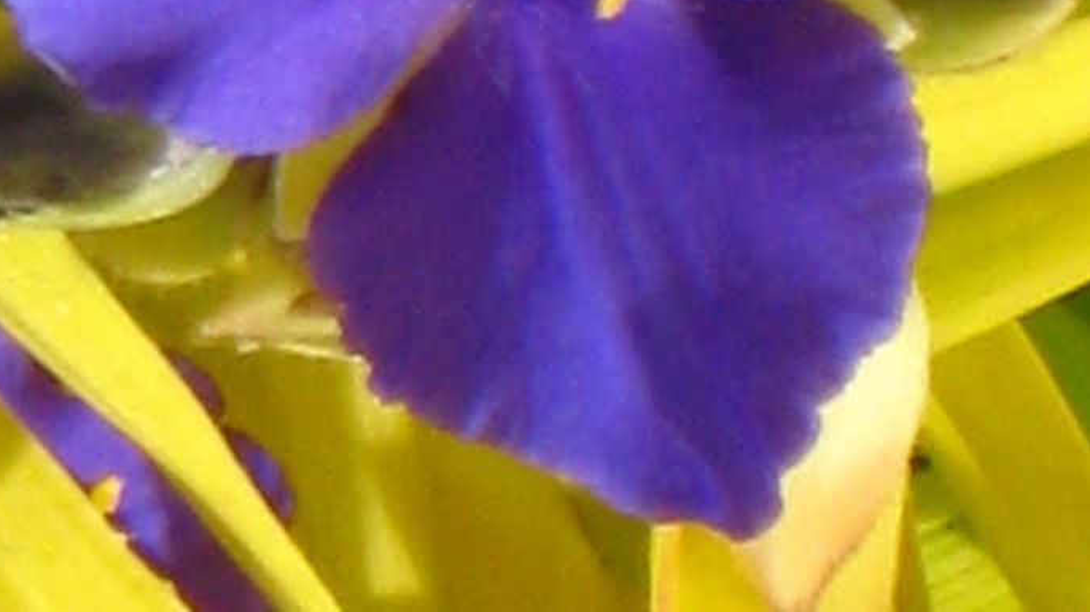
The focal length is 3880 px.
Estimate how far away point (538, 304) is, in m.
0.138
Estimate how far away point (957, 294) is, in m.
0.184
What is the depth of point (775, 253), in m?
0.139
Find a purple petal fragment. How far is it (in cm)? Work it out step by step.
Pixel: (630, 237)
Edge pixels: (325, 290), (922, 189)
Apparent size = √((922 - 325)² + (290 - 189)²) = 605 px
True size ≈ 2.2 cm
Distance = focal length × true size / apparent size = 3880 × 2.2 / 605 = 14.1 cm
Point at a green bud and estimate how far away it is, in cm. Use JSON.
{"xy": [40, 153], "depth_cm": 14.1}
